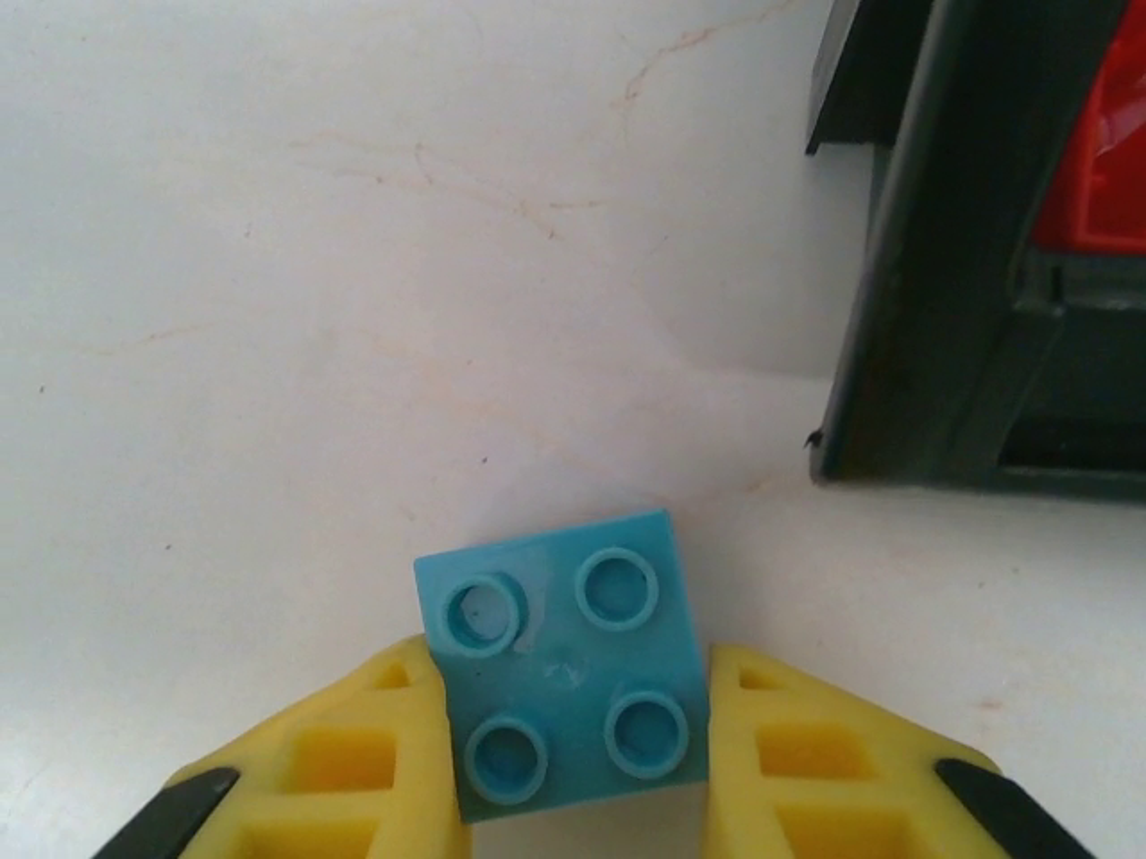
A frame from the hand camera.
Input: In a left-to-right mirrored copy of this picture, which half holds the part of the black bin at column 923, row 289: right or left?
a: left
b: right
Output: a
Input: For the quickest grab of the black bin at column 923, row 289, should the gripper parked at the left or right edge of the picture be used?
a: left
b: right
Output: b
